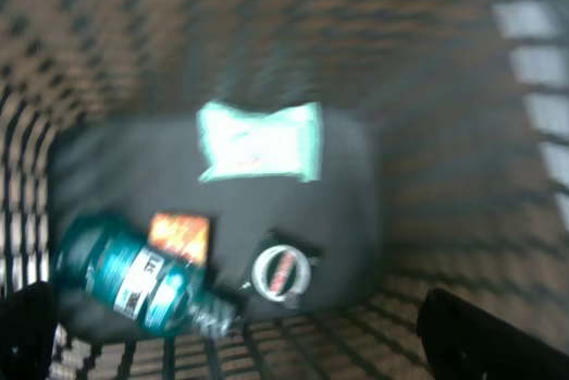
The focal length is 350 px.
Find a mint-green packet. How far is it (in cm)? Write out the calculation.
Pixel: (260, 142)
Endpoints: (198, 141), (322, 141)
Span in pixels = 322 - 198 = 124 px
Real span ≈ 14.5 cm
Depth = focal length · real span / span in pixels = 350 · 14.5 / 124 = 40.9 cm
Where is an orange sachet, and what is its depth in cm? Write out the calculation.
Pixel: (181, 237)
Endpoints: (148, 235), (208, 242)
Span in pixels = √((208 - 148)² + (242 - 235)²) = 60 px
Real span ≈ 5.9 cm
Depth = focal length · real span / span in pixels = 350 · 5.9 / 60 = 34.4 cm
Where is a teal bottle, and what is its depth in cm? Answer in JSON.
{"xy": [130, 276], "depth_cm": 31.7}
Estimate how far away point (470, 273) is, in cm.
29.8
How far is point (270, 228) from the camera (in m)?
0.391
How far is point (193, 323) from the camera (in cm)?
32.6
